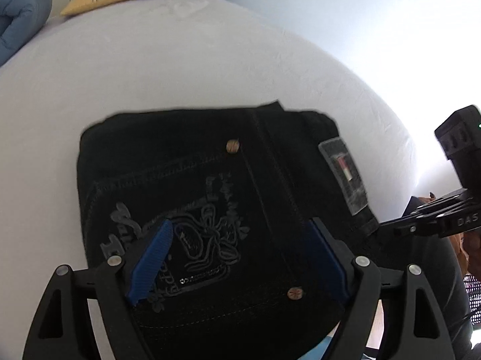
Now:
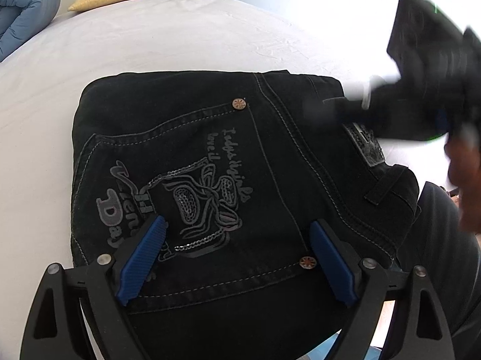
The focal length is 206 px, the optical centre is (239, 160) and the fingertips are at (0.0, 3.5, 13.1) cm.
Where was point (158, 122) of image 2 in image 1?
[156, 164]
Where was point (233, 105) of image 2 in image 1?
[226, 149]
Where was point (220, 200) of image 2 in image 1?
[222, 238]
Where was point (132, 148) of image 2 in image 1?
[133, 190]
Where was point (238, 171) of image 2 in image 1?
[237, 212]
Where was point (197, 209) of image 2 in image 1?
[200, 246]
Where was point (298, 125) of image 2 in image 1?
[290, 169]
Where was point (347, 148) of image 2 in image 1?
[335, 193]
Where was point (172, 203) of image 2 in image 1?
[175, 239]
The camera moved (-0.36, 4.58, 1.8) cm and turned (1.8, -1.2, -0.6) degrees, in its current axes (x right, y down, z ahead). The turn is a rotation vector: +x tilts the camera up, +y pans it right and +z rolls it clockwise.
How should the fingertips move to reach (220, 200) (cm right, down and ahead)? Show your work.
In image 1: (222, 238)
Lens distortion: too large to triangulate
Depth ~ 12.8 cm
Right of the camera = (x - centre x) * depth / focal length = (220 - 239) * 12.8 / 206 = -1.2 cm
Down from the camera = (y - centre y) * depth / focal length = (200 - 160) * 12.8 / 206 = 2.5 cm
Offset = (right, down, depth) - fingertips = (-1.2, 2.5, 12.8) - (0.0, 3.5, 13.1) = (-1.2, -1.0, -0.3) cm
Between the fingers? yes
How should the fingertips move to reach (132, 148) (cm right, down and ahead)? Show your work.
In image 1: (133, 190)
Lens distortion: too large to triangulate
Depth ~ 13.5 cm
Right of the camera ~ -7.7 cm
Down from the camera ~ -0.9 cm
Offset = (right, down, depth) - fingertips = (-7.7, -0.9, 13.5) - (0.0, 3.5, 13.1) = (-7.7, -4.4, 0.4) cm
Between the fingers? no
